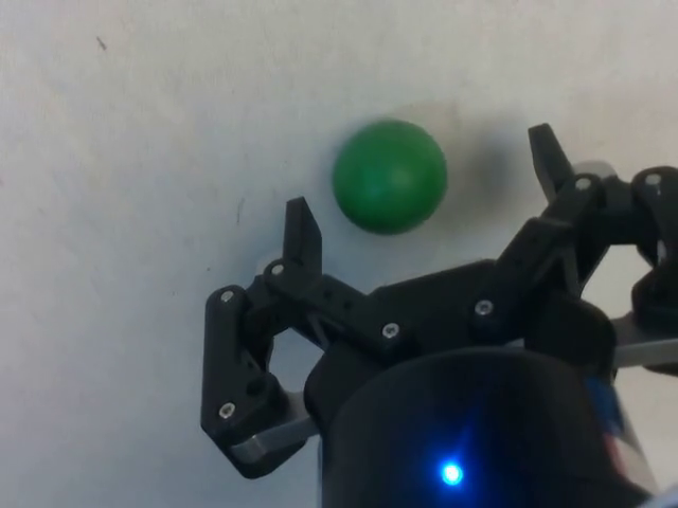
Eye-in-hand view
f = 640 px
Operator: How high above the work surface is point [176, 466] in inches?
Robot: It's 0.0 inches up.
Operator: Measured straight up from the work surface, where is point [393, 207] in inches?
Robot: It's 1.5 inches up.
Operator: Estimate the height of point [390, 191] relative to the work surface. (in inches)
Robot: Its height is 1.5 inches.
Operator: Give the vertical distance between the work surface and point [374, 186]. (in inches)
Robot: It's 1.4 inches up.
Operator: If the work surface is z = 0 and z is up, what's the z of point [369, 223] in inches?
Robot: It's 1.3 inches up.
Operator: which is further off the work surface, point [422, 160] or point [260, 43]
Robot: It's point [422, 160].
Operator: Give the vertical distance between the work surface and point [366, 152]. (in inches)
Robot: Its height is 1.1 inches.
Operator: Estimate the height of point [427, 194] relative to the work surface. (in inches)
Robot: Its height is 1.4 inches.
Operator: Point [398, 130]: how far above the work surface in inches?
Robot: Its height is 0.9 inches.
